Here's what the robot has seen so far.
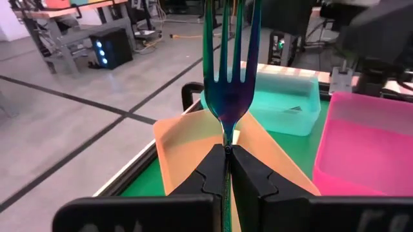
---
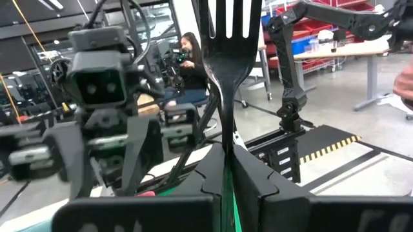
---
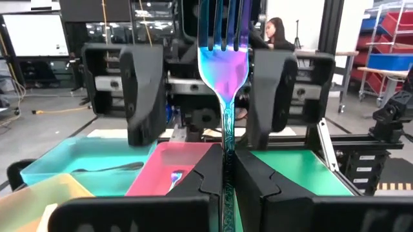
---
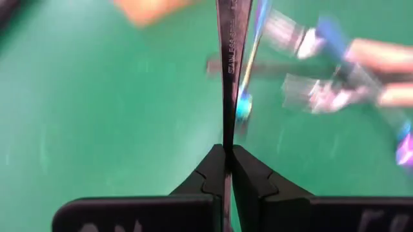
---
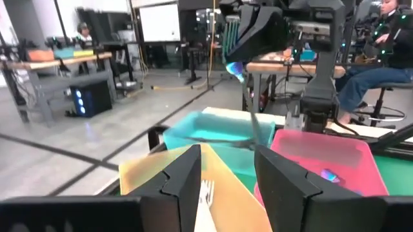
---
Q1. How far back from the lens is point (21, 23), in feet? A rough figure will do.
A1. 13

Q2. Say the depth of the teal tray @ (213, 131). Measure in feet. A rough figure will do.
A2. 2

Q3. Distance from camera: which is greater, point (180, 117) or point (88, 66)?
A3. point (88, 66)

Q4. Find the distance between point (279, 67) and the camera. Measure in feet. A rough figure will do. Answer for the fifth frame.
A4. 6

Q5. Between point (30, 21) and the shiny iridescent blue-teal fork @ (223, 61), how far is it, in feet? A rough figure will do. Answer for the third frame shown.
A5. 16

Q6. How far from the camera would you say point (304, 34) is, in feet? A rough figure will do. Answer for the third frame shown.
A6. 13

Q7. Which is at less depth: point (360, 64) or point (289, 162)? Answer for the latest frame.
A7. point (289, 162)

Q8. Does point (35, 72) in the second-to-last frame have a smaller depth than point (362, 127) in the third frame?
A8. yep

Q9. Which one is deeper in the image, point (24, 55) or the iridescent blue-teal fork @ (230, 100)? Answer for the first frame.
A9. point (24, 55)

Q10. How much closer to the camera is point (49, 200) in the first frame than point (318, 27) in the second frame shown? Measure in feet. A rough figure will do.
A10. 8

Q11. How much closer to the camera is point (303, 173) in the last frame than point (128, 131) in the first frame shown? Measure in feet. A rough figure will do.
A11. 6

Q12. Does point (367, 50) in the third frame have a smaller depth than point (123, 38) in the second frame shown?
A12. nope

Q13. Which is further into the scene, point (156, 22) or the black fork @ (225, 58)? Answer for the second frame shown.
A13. point (156, 22)

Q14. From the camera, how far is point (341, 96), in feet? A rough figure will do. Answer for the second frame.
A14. 11

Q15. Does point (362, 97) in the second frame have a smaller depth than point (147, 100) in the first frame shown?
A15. nope

